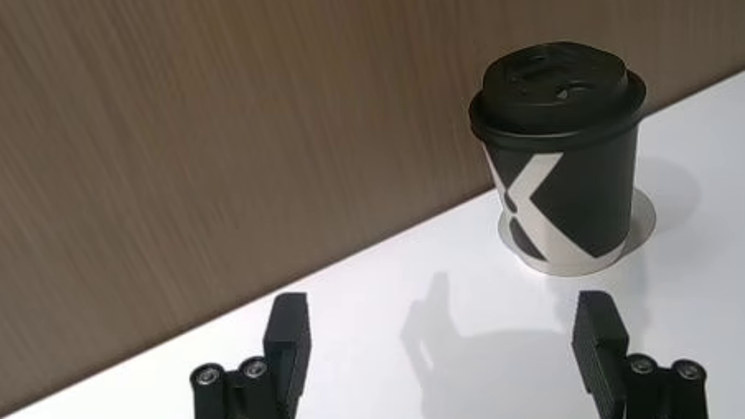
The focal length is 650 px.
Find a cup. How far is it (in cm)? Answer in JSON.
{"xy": [554, 111], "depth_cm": 29.6}
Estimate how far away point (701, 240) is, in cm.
35.6
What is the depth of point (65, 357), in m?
0.356
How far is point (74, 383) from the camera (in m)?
0.365
